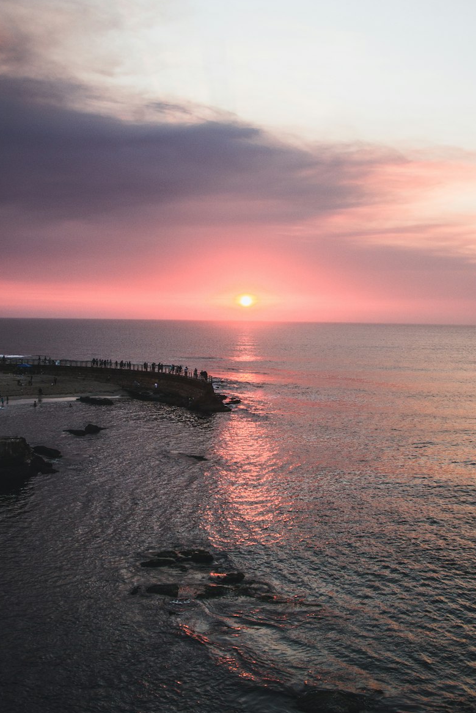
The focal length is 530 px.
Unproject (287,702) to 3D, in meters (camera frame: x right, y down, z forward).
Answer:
(1.62, 11.27, 17.35)

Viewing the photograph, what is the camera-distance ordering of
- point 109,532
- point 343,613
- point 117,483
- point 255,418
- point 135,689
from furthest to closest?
point 255,418 > point 117,483 > point 109,532 > point 343,613 > point 135,689

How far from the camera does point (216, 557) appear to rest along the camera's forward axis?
28048 millimetres

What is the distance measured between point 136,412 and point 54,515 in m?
36.7

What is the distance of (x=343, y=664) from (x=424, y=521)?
16.5m

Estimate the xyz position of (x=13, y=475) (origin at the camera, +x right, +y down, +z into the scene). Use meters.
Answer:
(-16.81, 9.04, 40.09)

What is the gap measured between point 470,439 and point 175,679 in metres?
47.3

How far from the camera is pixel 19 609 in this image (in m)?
22.4

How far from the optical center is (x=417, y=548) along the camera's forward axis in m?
29.5

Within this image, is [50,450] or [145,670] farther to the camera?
[50,450]

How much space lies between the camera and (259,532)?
31.8 m

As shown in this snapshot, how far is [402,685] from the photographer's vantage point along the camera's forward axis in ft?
60.0

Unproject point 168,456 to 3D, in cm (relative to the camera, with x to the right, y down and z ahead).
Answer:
(-627, 916, 4803)

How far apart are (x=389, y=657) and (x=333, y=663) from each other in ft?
7.37

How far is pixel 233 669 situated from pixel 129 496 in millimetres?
19275

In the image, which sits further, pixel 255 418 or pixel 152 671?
pixel 255 418

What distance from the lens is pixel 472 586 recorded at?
82.5 feet

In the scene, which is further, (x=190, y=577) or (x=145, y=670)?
(x=190, y=577)

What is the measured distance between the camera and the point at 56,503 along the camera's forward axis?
116ft

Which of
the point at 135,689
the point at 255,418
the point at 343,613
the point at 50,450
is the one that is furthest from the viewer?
the point at 255,418

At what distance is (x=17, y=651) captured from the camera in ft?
64.5

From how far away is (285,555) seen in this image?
28478 millimetres

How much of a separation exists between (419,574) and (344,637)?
7478 mm
